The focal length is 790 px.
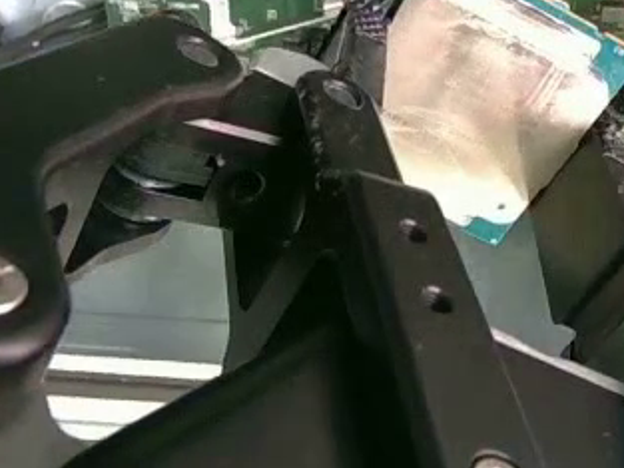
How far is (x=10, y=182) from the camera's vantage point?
75mm

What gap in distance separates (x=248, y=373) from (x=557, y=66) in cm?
8.7

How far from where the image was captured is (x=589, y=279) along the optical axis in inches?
4.98

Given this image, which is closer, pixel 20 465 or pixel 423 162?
pixel 20 465

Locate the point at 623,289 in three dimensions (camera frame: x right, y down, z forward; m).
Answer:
(0.048, 0.009, 0.118)

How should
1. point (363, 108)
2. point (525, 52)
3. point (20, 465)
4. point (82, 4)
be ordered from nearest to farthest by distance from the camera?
point (20, 465)
point (363, 108)
point (525, 52)
point (82, 4)

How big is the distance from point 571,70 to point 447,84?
22 mm

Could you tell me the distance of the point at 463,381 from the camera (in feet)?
0.23

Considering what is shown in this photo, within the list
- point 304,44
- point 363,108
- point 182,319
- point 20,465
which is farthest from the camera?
point 304,44

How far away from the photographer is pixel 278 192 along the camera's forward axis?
0.362 ft

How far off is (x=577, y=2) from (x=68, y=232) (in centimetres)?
27.0

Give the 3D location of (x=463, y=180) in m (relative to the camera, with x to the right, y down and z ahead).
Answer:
(0.029, -0.010, 0.151)

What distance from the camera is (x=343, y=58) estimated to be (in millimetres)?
130

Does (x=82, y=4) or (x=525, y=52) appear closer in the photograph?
(x=525, y=52)

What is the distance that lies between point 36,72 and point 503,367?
0.06 m

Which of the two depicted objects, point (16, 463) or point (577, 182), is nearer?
point (16, 463)

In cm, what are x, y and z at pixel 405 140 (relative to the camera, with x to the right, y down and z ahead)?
(1.8, -1.8, 14.7)

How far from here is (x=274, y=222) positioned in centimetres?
11.1

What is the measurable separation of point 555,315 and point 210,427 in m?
0.08

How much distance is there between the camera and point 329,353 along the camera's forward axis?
0.08m

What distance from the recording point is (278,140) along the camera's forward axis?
4.28 inches

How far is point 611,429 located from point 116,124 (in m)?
0.06

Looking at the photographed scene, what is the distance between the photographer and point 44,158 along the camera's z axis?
0.259ft
